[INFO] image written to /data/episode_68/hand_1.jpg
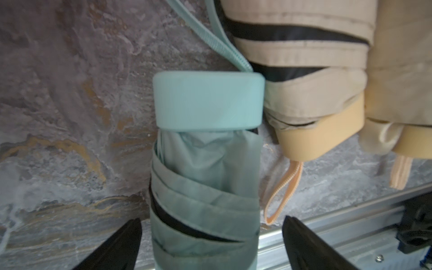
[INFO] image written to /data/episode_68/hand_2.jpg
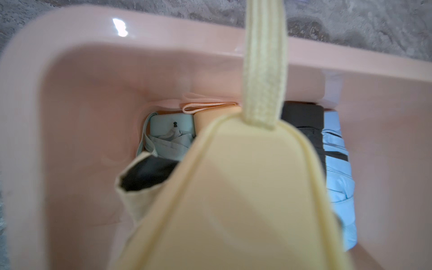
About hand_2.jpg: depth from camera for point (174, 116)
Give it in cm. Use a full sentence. From where the picture was taken, point (174, 116) is about 15.7 cm away.
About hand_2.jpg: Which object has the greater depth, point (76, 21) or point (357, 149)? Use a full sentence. Measured from the camera, the farther of point (76, 21) and point (357, 149) is point (357, 149).
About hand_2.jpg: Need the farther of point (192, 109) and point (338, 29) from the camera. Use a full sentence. Given point (192, 109) and point (338, 29), the farther one from the lens is point (338, 29).
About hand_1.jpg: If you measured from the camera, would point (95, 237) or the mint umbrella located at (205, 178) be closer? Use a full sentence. Of point (95, 237) and the mint umbrella located at (205, 178), the lower depth value goes to the mint umbrella located at (205, 178).
